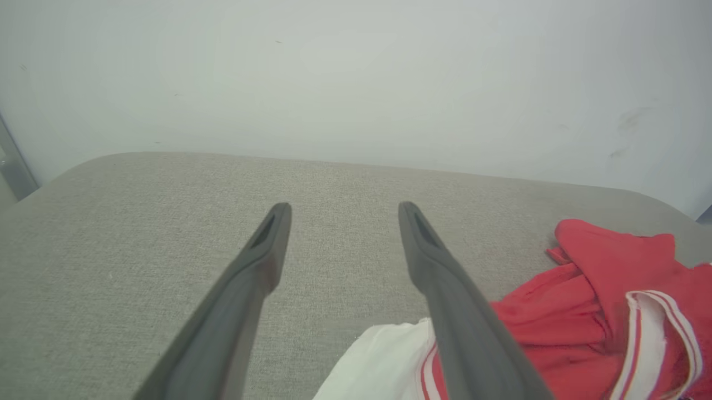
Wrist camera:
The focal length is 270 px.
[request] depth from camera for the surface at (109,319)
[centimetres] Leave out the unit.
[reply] 19.9
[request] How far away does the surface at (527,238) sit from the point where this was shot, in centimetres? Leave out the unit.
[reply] 33.6
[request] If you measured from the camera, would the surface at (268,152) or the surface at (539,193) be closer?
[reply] surface at (539,193)
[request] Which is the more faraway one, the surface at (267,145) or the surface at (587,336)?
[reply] surface at (267,145)
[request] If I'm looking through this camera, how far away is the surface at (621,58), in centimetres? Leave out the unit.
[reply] 55.1
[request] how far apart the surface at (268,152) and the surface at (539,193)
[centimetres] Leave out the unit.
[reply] 54.8
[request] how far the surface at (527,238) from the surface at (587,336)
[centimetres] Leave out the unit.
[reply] 13.8
